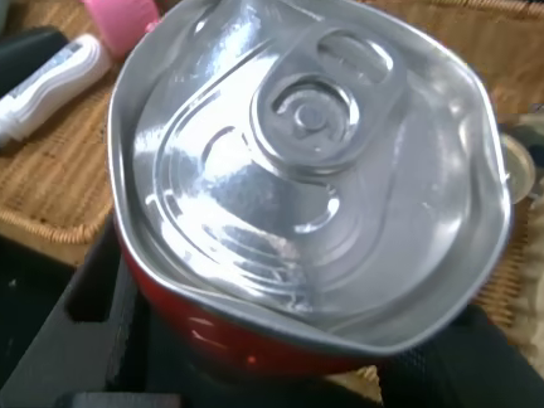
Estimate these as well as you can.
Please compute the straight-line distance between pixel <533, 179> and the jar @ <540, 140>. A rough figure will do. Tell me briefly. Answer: About 25 millimetres, straight-line.
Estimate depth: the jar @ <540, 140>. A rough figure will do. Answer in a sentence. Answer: It's 281 millimetres away.
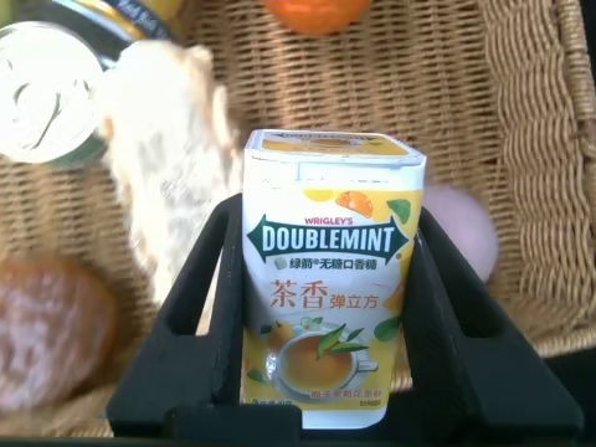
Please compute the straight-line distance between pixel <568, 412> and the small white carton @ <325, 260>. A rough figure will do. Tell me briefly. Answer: About 58 millimetres, straight-line.
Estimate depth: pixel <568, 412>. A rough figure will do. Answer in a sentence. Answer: It's 73 millimetres away.
